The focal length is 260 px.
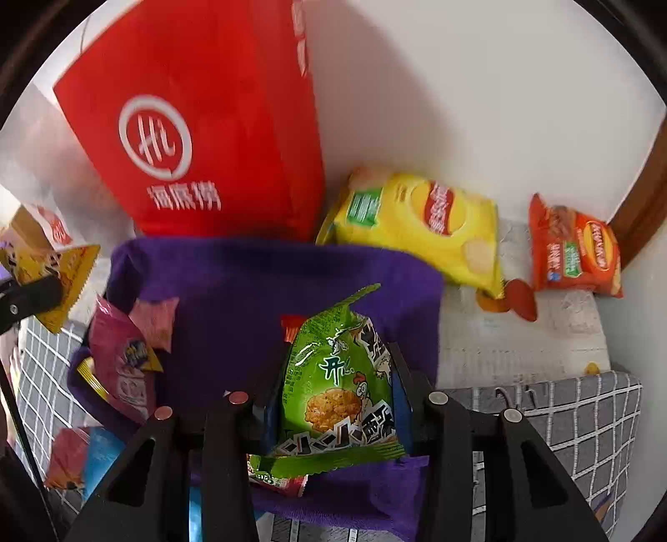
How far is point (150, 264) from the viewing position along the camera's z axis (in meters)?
0.24

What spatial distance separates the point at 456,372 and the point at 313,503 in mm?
148

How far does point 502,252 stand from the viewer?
0.26m

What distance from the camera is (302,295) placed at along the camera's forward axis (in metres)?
0.22

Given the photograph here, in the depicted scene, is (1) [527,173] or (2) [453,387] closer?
(2) [453,387]

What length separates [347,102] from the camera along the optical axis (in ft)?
0.68

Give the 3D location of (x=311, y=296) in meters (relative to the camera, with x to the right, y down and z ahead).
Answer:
(-0.024, 0.010, 0.222)

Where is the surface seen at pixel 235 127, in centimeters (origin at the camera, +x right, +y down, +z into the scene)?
(-6.6, -10.0, 13.2)

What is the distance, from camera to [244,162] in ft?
0.52

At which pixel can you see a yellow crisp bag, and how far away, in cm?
[421, 225], 22.4 cm

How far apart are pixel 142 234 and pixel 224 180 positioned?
0.681ft

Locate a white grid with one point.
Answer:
(584, 417)

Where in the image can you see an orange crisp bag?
(575, 254)

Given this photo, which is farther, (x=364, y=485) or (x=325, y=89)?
(x=325, y=89)

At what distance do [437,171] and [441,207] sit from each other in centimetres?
5.8

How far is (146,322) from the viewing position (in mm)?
197

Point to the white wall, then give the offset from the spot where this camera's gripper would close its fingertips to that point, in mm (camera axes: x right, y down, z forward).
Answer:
[480, 92], offset (134, -221, 38)

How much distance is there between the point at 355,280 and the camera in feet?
0.71

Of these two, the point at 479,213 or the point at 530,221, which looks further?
the point at 530,221

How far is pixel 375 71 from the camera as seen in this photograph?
0.17 metres

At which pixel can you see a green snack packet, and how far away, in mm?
(338,384), 78 mm

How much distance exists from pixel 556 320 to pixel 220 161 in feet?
1.17
